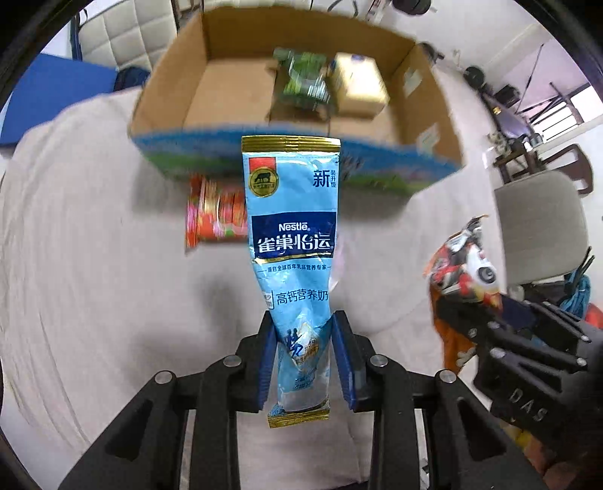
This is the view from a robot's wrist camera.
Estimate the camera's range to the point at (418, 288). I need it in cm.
~28.9 cm
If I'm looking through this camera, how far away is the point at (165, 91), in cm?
~17.0 cm
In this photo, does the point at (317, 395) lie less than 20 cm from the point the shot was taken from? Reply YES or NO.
YES
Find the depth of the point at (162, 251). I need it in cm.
~23.2 cm
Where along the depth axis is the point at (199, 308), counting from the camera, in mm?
~234 mm
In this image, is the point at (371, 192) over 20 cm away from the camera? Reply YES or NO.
YES
